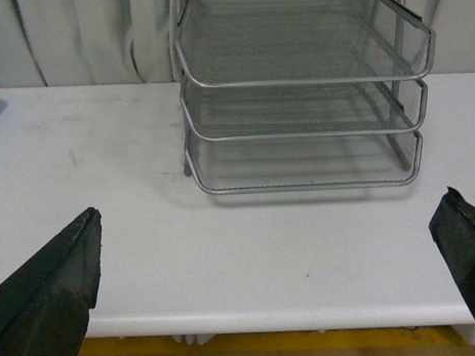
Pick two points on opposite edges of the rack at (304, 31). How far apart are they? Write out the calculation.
True span: about 25.8 cm
Edges: (180, 68), (432, 58)
Apparent span = sqrt((432 - 180)^2 + (68 - 58)^2) = 252 px
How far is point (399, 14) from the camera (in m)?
0.48
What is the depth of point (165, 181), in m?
0.52
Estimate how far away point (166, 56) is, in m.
0.72
